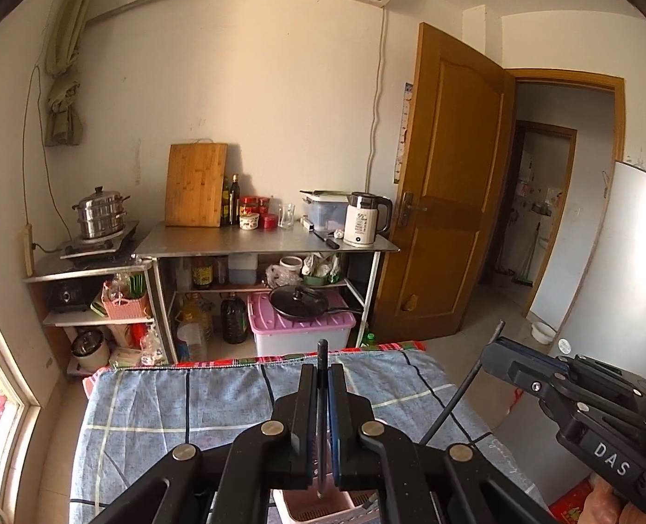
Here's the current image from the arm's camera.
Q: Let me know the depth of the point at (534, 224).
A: 3.05 metres.
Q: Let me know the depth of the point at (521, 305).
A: 2.64 metres.
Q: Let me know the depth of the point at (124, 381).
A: 0.44 metres.
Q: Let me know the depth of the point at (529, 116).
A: 2.14 metres.
